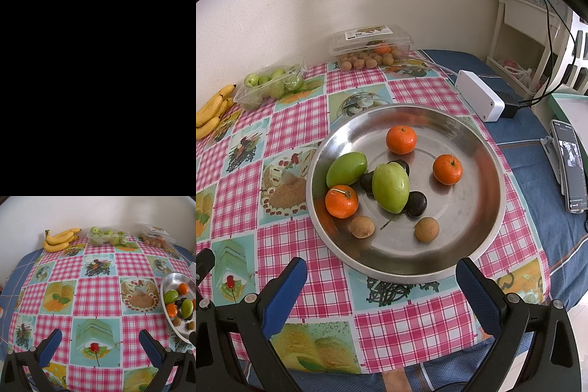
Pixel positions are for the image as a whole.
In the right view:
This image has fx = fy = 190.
what is distance of the white box near (479, 94) to the camera
Give it in inches. Roughly is fine. Just the number.
10

how far away is the round metal plate near (465, 207) from the camera in this shot
Give it in inches. Roughly is fine. Just the number.
8

Say how far pixel (250, 320) is from the white box near (479, 94). Give it in inches. Roughly is fine. Just the number.
15

What's the camera's distance to pixel (376, 148)? Give it in inches. Roughly is fine. Just the number.
10

So how far away from us is pixel (500, 98) in this picture? Give it in inches. Roughly is fine. Just the number.
10

For this image, determine the depth of pixel (484, 197). Give it in inches. Roughly is fine. Just the number.
8

Where along the depth axis is pixel (395, 179), counting from the camera? Give it in inches. Roughly is fine. Just the number.
7

